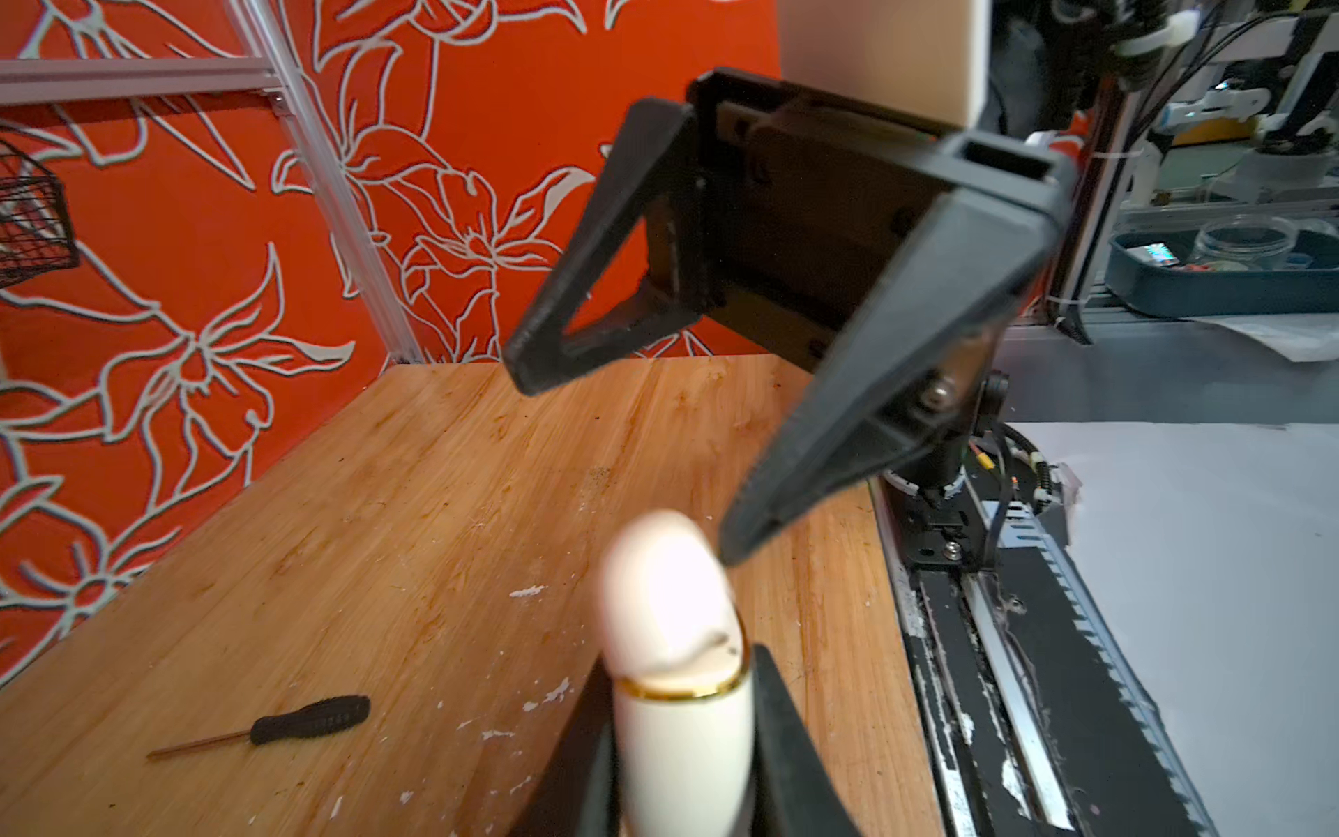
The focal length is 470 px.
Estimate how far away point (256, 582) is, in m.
0.440
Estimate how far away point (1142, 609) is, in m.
0.323
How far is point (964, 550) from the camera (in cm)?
36.9
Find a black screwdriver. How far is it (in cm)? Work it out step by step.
Location: (312, 720)
Edge pixels: (157, 759), (370, 706)
Size in pixels = sqrt((370 - 157)**2 + (759 - 706)**2) = 219 px
Actual size ~ 14.9 cm
Depth = focal length * actual size / size in pixels = 470 * 14.9 / 219 = 32.0 cm
